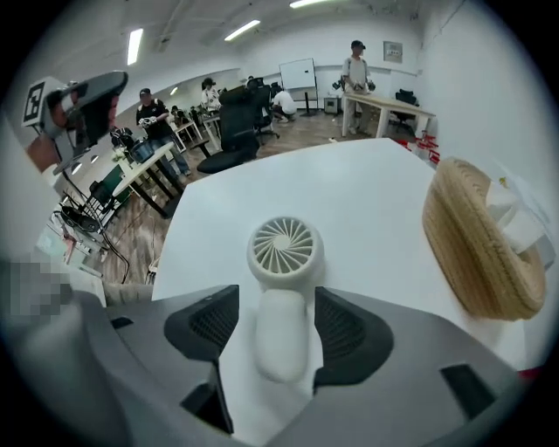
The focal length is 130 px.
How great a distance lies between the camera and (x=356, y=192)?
0.248 meters

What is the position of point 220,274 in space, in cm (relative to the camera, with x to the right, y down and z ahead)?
(-9.1, 8.2, 19.6)

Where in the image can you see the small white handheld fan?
(284, 254)

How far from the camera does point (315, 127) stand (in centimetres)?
282.6

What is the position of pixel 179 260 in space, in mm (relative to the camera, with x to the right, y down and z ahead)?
(-193, 73, 223)

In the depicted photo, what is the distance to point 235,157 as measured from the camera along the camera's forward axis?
1125 mm

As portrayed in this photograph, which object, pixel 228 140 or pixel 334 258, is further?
pixel 228 140

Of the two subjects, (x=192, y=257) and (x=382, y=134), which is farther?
(x=382, y=134)

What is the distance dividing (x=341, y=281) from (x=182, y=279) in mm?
258

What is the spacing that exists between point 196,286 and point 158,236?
1.953 metres

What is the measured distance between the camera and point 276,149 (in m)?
2.277

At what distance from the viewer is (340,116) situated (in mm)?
3342

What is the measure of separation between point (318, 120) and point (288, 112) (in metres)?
1.034

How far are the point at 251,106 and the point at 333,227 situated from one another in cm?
163.2

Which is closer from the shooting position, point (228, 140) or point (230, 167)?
point (230, 167)

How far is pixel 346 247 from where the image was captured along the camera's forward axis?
7.39 inches

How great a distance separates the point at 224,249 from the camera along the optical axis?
0.223 meters

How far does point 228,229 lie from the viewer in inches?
9.78
